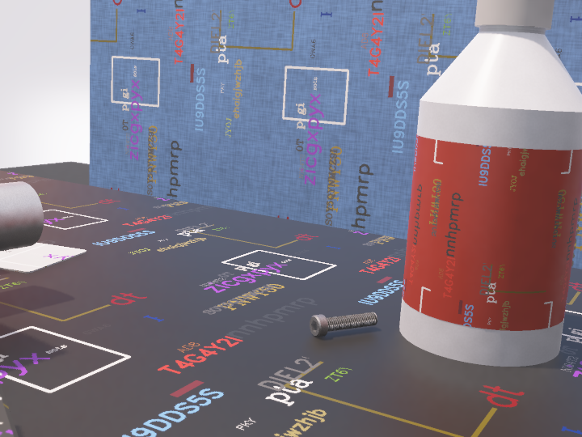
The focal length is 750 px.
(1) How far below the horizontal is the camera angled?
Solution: Approximately 11 degrees
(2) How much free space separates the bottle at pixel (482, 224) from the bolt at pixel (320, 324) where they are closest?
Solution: Approximately 1.0 centimeters
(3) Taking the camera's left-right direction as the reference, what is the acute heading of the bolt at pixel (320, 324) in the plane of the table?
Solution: Approximately 28 degrees
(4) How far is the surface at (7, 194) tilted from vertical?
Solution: Approximately 53 degrees
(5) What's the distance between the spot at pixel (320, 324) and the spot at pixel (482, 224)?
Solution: Approximately 7.9 centimeters
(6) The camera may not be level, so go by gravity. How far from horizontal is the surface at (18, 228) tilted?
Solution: Approximately 80 degrees
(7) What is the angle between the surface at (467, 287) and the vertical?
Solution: Approximately 0 degrees
